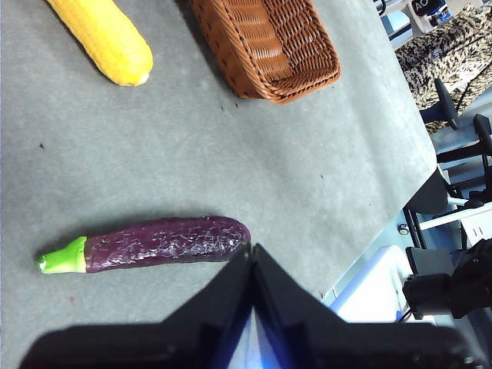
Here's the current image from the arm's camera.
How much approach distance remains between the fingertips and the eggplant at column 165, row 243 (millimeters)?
Approximately 114 millimeters.
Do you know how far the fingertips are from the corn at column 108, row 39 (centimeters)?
Approximately 23.0 centimeters.
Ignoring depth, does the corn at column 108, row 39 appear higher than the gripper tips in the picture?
Yes.
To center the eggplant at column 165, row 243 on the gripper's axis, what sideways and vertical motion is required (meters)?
Left 0.064 meters, down 0.060 meters.
